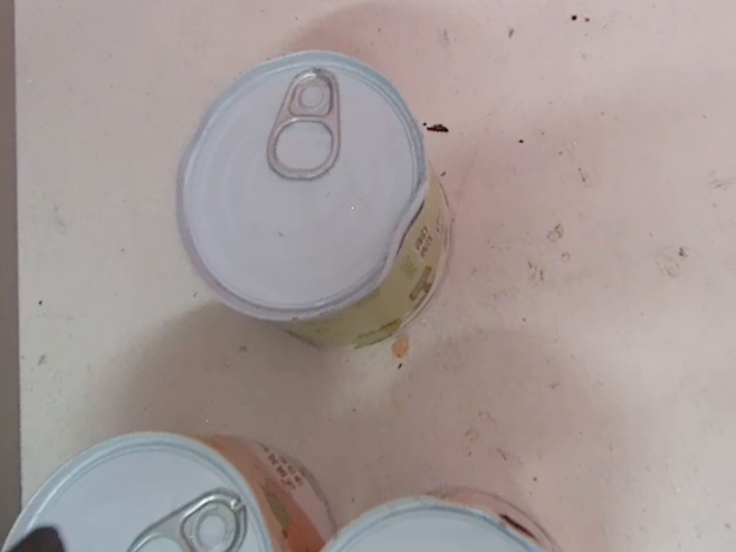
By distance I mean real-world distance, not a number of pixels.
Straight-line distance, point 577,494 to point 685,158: 4.3in.
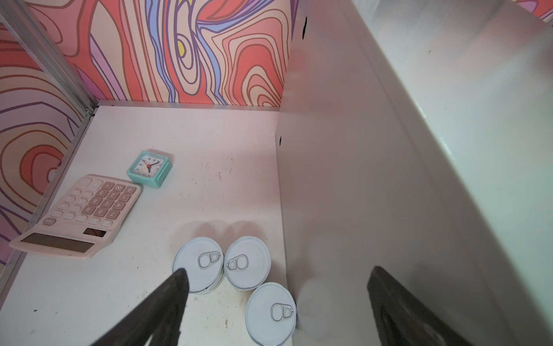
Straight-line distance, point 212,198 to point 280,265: 7.5in.
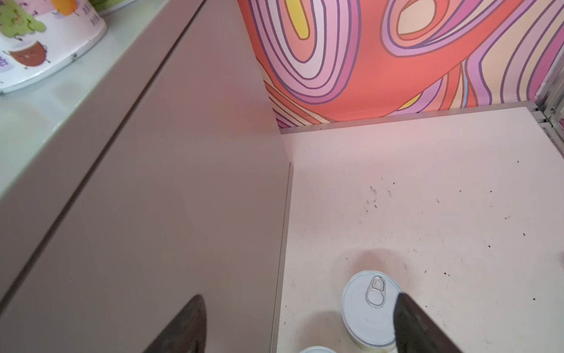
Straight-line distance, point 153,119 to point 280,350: 12.9in.
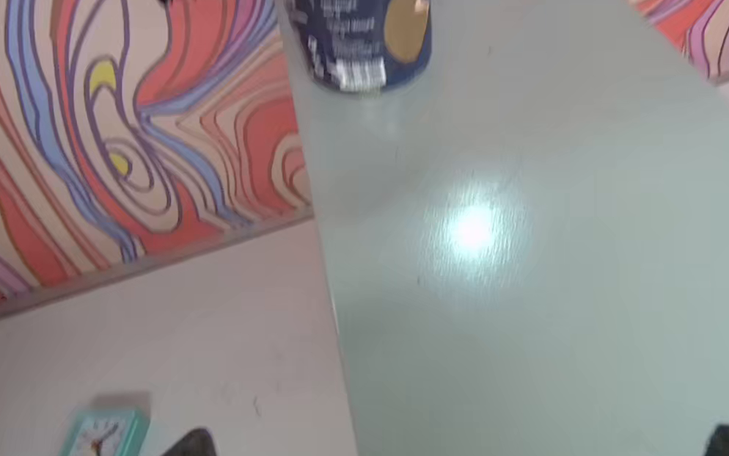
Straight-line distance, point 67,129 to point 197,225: 7.3in.
